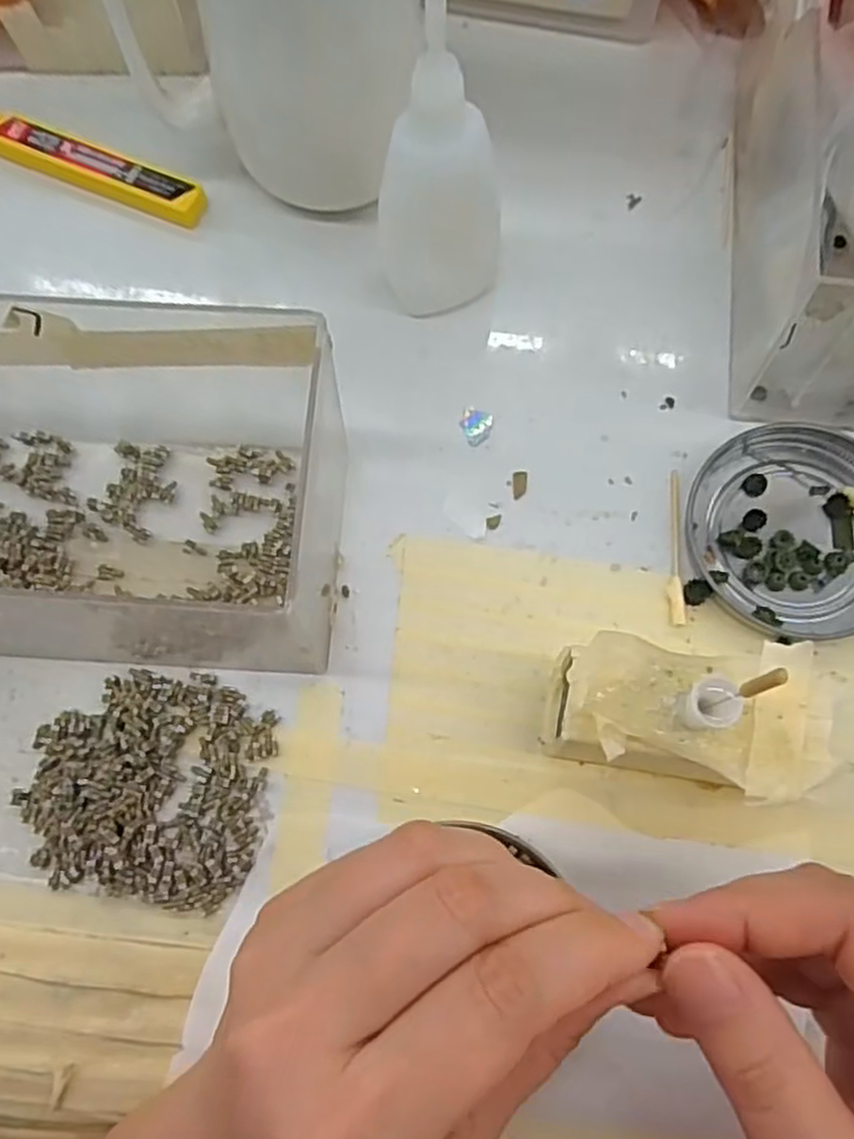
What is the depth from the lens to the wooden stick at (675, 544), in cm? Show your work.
Opposite edges: (671, 472), (679, 627)
Actual size across the line of sight ~ 5.5 cm
Size in pixels = sqrt((679 - 671)**2 + (627 - 472)**2) = 155 px
Focal length ~ 760 px
Depth = focal length * actual size / size in pixels = 760 * 5.5 / 155 = 27.0 cm
